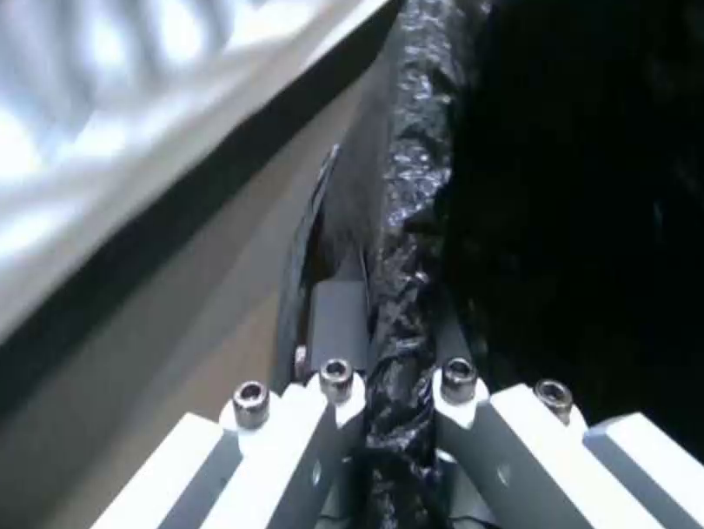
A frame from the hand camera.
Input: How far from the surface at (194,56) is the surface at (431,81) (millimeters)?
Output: 332 mm
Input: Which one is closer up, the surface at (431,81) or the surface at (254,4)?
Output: the surface at (431,81)
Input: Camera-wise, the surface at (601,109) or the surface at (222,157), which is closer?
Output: the surface at (601,109)
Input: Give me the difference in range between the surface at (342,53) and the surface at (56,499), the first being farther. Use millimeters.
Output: 124 mm
